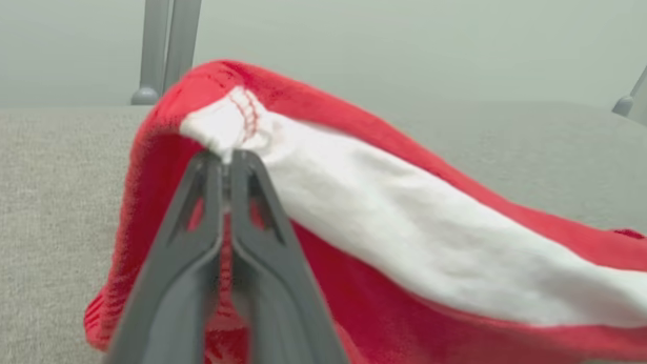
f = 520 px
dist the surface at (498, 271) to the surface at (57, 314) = 18.4 cm
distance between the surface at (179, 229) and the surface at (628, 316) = 13.5 cm
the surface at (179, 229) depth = 7.9 cm
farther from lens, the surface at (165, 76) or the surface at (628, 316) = The surface at (165, 76)
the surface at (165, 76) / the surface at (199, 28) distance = 8.3 cm
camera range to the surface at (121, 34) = 63.8 cm
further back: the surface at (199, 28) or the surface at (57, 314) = The surface at (199, 28)
